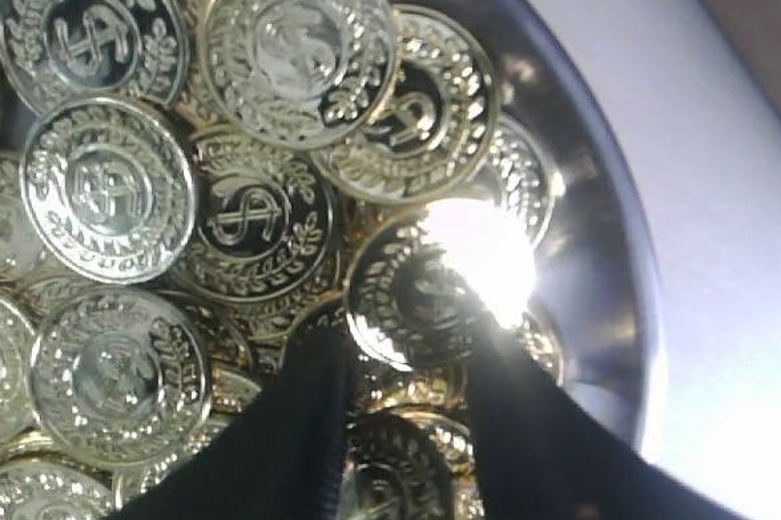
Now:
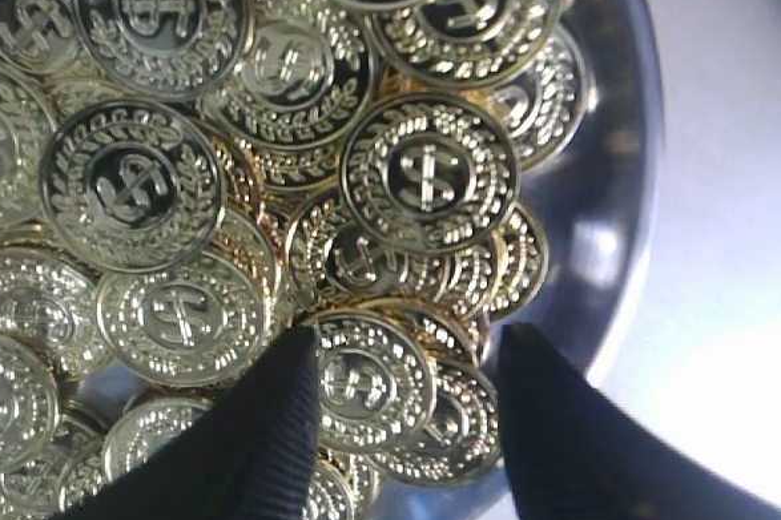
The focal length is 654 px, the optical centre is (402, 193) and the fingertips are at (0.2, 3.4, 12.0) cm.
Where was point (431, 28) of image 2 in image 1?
[376, 150]
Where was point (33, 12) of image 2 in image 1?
out of view
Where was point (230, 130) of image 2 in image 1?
[203, 294]
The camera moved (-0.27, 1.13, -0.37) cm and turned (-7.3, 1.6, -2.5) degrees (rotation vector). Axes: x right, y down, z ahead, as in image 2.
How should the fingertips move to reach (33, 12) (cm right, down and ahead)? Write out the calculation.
Match in image 1: out of view, so can't triangulate
Depth ≈ 11.3 cm
Right of the camera = (x − centre x) × depth / focal length = (33 − 402) × 11.3 / 654 = -6.4 cm
Down from the camera = (y − centre y) × depth / focal length = (12 − 193) × 11.3 / 654 = -3.1 cm
From the fingertips = (right, down, depth) − fingertips = (-6.4, -3.1, 11.3) − (0.2, 3.4, 12.0) = (-6.6, -6.5, -0.7) cm
Would closing now pinch that exact spot? no
